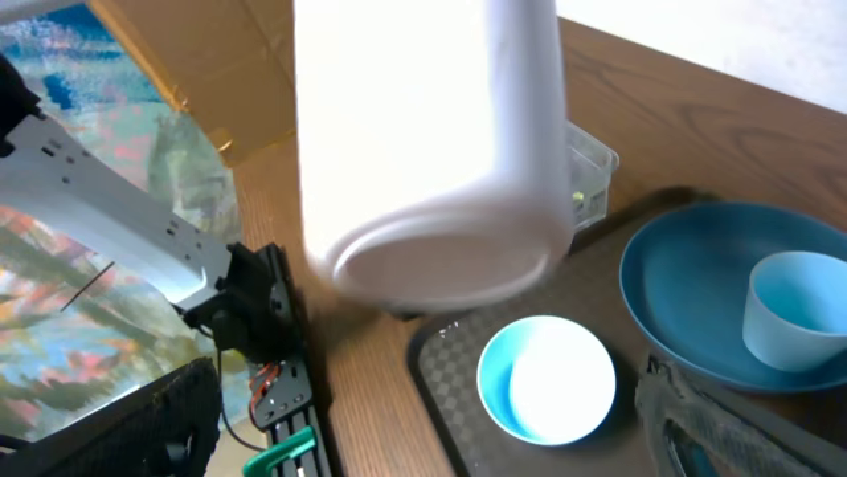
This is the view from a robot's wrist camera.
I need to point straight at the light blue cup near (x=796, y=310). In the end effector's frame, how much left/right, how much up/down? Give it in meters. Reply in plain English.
Aligning the claw with the light blue cup near (x=796, y=310) in the tool frame takes 0.319 m right and 0.137 m down.
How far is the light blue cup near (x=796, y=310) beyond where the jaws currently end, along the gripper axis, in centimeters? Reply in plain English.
The along-axis distance from the fingertips to the light blue cup near (x=796, y=310) works out to 23.4 cm.
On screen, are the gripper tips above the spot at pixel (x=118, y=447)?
Yes.
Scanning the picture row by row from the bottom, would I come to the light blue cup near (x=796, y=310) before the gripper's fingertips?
No.
